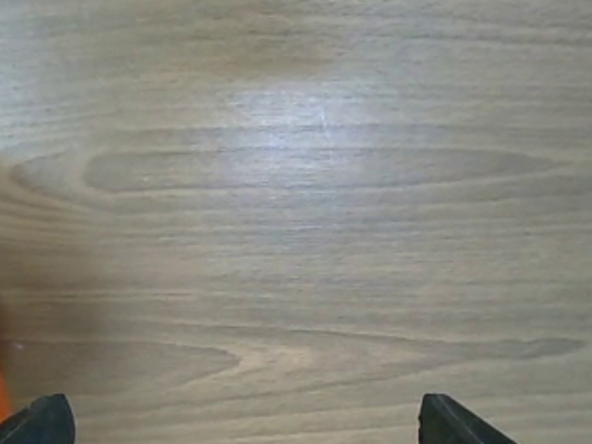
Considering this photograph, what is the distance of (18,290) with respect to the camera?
0.871ft

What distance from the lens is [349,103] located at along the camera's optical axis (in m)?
0.248

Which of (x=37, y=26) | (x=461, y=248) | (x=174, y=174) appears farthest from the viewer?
(x=461, y=248)

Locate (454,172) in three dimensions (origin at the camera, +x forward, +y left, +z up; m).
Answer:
(0.261, -0.053, 0.016)

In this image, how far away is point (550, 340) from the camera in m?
0.294

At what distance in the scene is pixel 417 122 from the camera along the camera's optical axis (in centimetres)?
25.3

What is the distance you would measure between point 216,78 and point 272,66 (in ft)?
0.058

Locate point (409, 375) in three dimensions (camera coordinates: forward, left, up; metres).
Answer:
(0.295, -0.045, -0.060)

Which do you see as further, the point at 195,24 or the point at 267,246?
the point at 267,246

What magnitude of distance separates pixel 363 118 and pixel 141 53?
0.072m

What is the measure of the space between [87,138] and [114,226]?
0.032 metres

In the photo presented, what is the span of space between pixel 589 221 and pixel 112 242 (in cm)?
16.8

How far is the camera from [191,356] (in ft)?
0.929

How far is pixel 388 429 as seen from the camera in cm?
30.6

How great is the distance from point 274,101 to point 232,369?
0.105 m

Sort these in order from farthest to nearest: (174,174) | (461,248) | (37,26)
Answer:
(461,248) > (174,174) > (37,26)

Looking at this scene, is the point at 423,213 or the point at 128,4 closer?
the point at 128,4

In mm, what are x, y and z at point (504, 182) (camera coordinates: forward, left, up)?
(264, -71, 13)

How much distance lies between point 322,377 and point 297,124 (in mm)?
102

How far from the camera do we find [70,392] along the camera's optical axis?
0.936ft

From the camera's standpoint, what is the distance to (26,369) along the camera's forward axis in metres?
0.279

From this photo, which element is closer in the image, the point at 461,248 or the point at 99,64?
the point at 99,64

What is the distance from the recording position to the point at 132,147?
24.8cm
